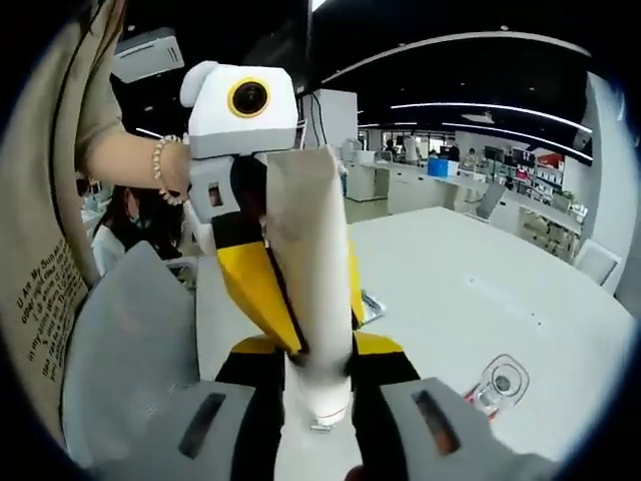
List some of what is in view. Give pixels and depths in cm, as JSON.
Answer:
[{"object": "tall white plastic squeeze tube", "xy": [308, 291], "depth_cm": 6.8}, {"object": "white counter", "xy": [481, 301], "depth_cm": 34.5}]

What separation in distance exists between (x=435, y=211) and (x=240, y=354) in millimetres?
1081

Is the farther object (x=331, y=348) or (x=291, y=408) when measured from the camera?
(x=291, y=408)

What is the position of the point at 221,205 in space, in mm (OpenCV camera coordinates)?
(-51, -18, 102)

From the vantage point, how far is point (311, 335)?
0.07 metres

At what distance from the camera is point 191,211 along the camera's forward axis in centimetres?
9.7

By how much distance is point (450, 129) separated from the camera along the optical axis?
424.4 centimetres

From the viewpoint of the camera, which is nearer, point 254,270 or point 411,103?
point 254,270

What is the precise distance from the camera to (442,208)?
99.0 cm

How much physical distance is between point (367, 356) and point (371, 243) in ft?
1.88

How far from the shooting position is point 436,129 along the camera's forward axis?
448.8cm

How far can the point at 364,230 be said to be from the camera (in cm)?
72.6

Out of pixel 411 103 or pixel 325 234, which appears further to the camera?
pixel 411 103

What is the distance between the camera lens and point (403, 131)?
4936mm

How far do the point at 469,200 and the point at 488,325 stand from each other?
9.922 feet

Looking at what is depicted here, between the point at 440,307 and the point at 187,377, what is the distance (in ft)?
1.52

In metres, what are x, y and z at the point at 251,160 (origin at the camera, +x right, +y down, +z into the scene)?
(-0.046, -0.054, 0.132)

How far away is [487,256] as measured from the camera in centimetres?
51.6
